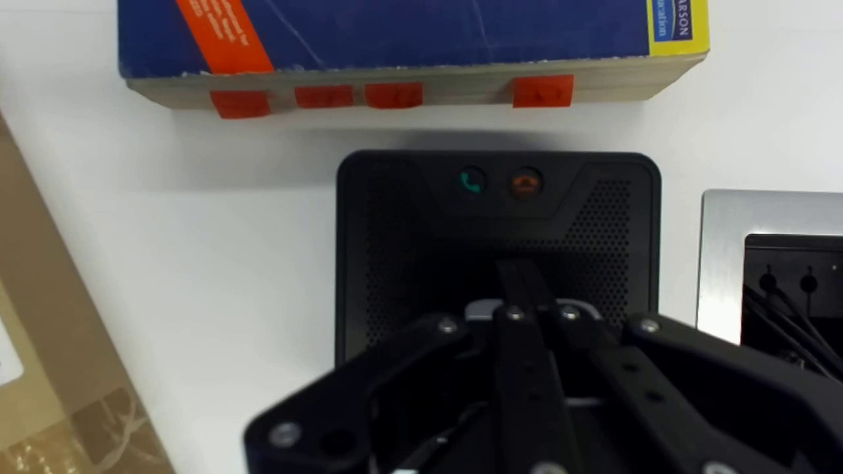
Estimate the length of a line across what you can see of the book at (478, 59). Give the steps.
Physical size ~ 24.2 cm
Edge pixels: (118, 59), (703, 59)
Size in the image = 703 - 118 = 585 px
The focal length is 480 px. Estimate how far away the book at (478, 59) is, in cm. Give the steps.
Depth = focal length * physical size / size in the image = 480 * 24.2 / 585 = 19.9 cm
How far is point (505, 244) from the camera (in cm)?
17.8
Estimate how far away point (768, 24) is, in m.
0.244
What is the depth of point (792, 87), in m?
0.245
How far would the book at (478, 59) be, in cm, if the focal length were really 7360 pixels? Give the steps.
Depth = focal length * physical size / size in the image = 7360 * 24.2 / 585 = 304.5 cm
